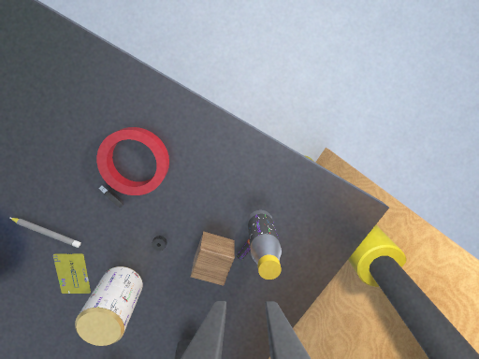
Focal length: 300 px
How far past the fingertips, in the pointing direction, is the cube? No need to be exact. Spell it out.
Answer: Thirty-two centimetres
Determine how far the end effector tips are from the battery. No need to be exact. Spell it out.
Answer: Thirty-eight centimetres
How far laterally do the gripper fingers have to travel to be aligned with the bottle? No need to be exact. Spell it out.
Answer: Right: three centimetres
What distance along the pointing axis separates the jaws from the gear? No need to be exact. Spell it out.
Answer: Thirty-seven centimetres
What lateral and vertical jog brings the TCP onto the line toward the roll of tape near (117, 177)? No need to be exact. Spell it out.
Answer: Left: twenty centimetres; up: two centimetres
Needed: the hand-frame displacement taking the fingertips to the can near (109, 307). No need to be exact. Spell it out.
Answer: Left: twenty-one centimetres; down: seventeen centimetres; forward: twenty-eight centimetres
